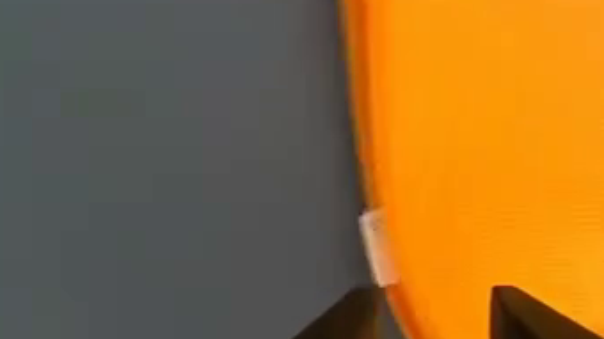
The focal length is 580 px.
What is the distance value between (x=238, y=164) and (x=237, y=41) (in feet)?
0.111

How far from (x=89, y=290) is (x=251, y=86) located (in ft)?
0.226

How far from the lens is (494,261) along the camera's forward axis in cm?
16.5

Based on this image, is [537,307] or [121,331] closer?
[537,307]

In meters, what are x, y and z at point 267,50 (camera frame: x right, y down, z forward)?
(-0.009, -0.033, 0.167)

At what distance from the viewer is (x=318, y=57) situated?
0.556 feet

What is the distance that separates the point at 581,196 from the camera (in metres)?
0.170

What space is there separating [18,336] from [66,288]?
0.016 meters

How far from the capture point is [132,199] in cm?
15.8

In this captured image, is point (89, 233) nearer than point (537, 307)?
No

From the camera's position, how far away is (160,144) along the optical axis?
161mm

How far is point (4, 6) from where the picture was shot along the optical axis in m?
0.157

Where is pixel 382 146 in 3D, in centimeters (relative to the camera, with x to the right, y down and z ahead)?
(2.3, -0.6, 16.3)

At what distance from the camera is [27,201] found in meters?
0.154

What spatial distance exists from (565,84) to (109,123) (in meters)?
0.132

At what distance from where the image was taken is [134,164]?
0.522 ft

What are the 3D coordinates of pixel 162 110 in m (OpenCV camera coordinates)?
(-0.036, -0.015, 0.161)

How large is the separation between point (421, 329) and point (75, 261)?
0.095 meters

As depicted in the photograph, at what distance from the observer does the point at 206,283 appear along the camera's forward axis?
0.160 metres

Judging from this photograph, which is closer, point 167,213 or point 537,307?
point 537,307

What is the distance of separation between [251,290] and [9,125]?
0.074 m
